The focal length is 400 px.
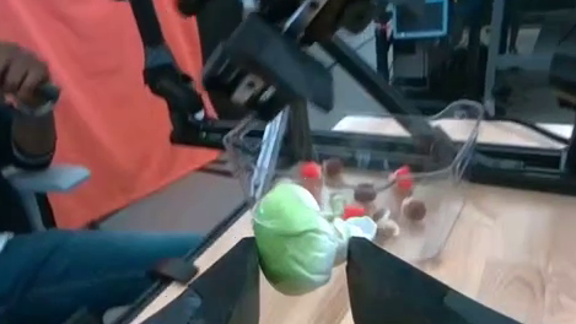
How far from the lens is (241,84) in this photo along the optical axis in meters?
0.256

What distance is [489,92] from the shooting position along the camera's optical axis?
2567 mm

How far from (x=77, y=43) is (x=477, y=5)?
2.351 metres

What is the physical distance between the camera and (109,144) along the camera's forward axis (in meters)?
2.127

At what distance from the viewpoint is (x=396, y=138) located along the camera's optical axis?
1.896 feet

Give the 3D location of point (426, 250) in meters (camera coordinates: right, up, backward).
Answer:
(0.138, -0.089, -0.398)

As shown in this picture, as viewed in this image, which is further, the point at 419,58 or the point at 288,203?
the point at 419,58

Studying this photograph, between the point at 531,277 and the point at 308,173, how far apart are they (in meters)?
0.279

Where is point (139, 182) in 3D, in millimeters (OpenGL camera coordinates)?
(-867, -119, -2272)

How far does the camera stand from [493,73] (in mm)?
2607

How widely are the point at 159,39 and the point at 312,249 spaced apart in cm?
65.4

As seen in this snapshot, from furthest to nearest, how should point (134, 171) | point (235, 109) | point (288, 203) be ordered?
point (134, 171), point (235, 109), point (288, 203)

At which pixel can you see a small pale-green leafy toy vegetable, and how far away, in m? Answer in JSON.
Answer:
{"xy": [295, 244], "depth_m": 0.090}

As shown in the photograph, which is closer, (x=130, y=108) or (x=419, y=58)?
(x=130, y=108)

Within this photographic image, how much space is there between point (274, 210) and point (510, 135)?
0.576m

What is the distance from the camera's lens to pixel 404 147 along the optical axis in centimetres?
55.6

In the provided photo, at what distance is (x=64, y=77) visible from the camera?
192.7 cm

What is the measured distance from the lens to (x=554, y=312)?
0.317 metres
